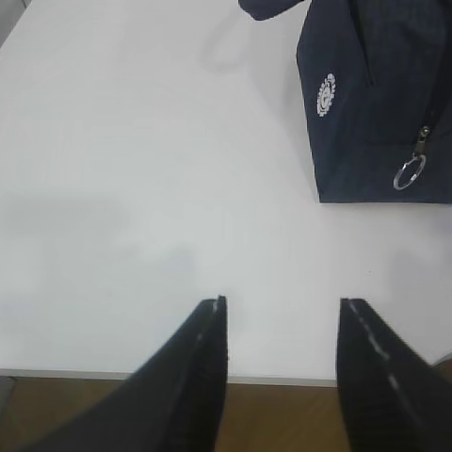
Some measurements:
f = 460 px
- Starting from the middle of the photo, should the arm slide left or right to touch the bag at (400, 74)?
- Right.
- If the camera panned left, would the bag at (400, 74)'s distance from the centre of the view grow?
- Yes.
